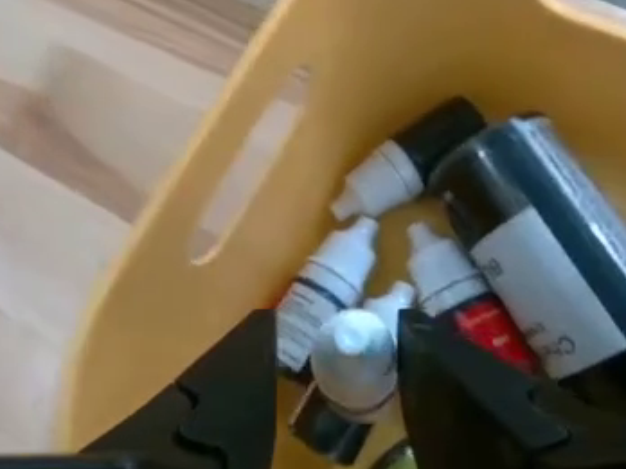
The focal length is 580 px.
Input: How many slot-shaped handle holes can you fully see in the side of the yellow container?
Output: One
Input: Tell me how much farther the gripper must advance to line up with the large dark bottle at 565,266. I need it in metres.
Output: 0.024
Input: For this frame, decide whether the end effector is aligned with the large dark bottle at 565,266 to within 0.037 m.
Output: nope
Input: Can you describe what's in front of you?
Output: My black gripper is reaching into a yellow bin on a wood-look surface, with several small white-capped dropper bottles and a larger dark bottle inside.
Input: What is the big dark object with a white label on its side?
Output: A bottle
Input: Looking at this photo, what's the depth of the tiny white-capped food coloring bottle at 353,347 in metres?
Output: 0.103
